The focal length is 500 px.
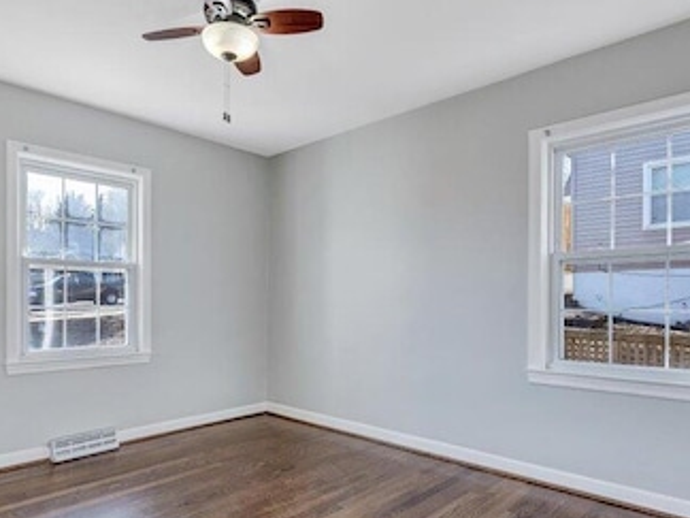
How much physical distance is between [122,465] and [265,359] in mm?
2017

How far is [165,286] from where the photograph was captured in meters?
4.14

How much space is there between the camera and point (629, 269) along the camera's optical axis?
10.7 ft

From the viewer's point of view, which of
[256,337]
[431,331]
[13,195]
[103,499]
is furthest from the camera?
[256,337]

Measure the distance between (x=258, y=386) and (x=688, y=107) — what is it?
3.83 metres

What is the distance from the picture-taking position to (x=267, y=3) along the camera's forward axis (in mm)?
2643

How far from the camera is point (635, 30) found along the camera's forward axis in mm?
3238

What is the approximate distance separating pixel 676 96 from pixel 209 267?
135 inches

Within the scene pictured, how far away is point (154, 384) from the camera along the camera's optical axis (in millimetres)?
3952

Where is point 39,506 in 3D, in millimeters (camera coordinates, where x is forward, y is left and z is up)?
(2434, 1729, -1394)

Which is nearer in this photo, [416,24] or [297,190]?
[416,24]

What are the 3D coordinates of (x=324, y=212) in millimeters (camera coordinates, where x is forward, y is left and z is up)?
(4726, 249, 391)

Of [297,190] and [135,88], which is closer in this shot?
[135,88]

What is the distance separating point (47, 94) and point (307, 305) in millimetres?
2736

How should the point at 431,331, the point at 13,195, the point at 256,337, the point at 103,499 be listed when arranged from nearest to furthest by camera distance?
the point at 103,499 < the point at 13,195 < the point at 431,331 < the point at 256,337

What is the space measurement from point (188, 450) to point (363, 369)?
1.60m

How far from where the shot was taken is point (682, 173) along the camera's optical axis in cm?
318

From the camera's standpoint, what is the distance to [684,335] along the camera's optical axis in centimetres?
305

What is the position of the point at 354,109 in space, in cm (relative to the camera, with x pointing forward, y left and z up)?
(413, -1, 111)

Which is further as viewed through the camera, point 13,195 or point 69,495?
point 13,195

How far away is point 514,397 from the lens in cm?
347

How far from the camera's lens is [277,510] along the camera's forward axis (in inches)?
103

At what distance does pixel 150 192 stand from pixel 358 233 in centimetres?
180
